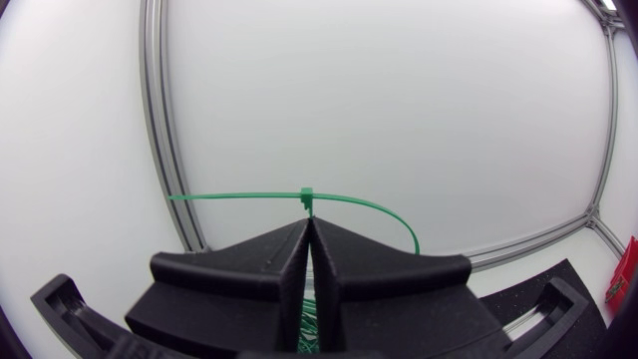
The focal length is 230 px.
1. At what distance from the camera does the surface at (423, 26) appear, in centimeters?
around 27.7 cm
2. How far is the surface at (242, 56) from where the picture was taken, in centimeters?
around 32.7 cm
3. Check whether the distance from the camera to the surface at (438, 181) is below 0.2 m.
no
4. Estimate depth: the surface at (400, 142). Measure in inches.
around 13.7 in
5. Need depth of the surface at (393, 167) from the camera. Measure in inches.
around 14.4 in
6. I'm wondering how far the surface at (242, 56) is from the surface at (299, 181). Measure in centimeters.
around 23.4 cm
